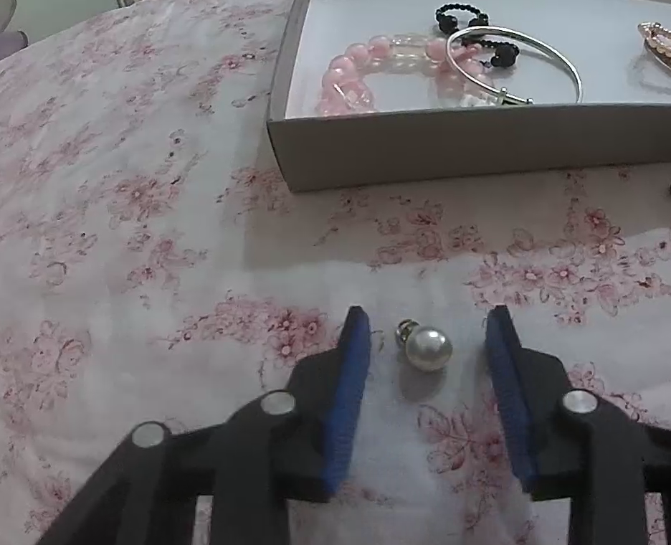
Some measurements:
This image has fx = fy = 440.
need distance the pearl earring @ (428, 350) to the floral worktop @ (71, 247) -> 15.8 centimeters
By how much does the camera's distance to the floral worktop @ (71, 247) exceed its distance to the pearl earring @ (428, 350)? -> 5.6 centimeters
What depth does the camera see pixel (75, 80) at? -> 26.5 centimeters
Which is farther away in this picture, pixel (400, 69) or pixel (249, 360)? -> Pixel (400, 69)
